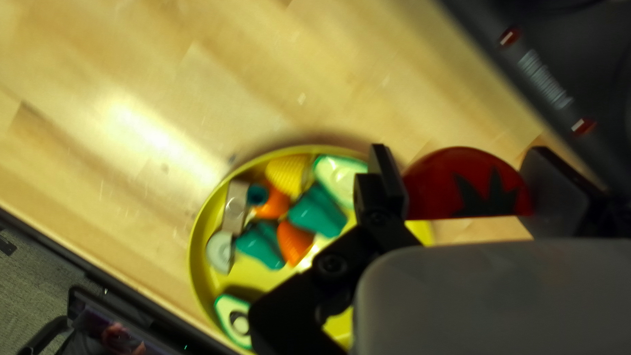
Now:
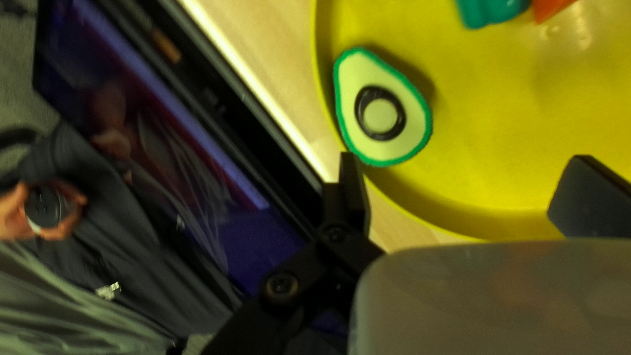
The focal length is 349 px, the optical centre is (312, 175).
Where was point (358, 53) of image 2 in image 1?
[224, 296]
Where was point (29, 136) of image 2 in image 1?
[62, 326]
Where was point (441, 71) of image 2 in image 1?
[269, 287]
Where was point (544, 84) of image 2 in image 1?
hidden
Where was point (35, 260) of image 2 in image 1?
out of view
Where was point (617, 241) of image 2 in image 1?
on the gripper
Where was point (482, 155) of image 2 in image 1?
hidden
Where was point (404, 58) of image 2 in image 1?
[249, 286]
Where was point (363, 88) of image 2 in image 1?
[230, 312]
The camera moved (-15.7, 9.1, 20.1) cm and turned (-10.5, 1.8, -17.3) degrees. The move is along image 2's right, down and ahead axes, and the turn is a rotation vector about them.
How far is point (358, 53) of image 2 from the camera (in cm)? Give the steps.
Same point in image 1: (224, 296)
Lens distortion: small
Without the rotation = (224, 296) rotated by (10.5, -1.8, 17.3) degrees = (194, 198)
Parallax in x = 194 - 358 = -164 px
Pixels from centre = 194 - 312 = -118 px
Depth = (focal length · move right - pixels from centre · move ahead) / parallax = (349 · (-15.7) - (-118) · 20.1) / (-164) = (-5479.3 - (-2371.8)) / (-164) = -3107.5 / (-164) = 18.9 cm
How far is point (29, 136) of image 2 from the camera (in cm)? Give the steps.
Same point in image 1: (62, 326)
Lens distortion: small
Without the rotation = (62, 326) rotated by (10.5, -1.8, 17.3) degrees = (32, 179)
Parallax in y = 179 - 136 = 43 px
Pixels from centre = 179 - 175 = 4 px
Depth = (focal length · move down - pixels from centre · move ahead) / parallax = (349 · 9.1 - 4 · 20.1) / 43 = (3175.9 - 80.4) / 43 = 3095.5 / 43 = 72.0 cm
